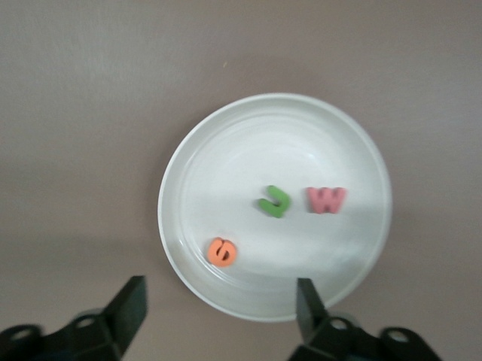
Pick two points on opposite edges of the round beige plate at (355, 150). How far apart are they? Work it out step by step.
True span: about 20.2 cm
Edge pixels: (162, 246), (386, 168)
Apparent span = sqrt((386 - 162)^2 + (246 - 168)^2) = 237 px
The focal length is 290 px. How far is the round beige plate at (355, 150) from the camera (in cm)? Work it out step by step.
Distance from the camera = focal length * true span / apparent span = 290 * 20.2 / 237 = 24.7 cm
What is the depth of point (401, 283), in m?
0.29
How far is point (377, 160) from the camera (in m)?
0.25
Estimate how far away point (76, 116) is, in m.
0.25
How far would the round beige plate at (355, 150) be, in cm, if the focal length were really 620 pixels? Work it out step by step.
Distance from the camera = focal length * true span / apparent span = 620 * 20.2 / 237 = 52.8 cm
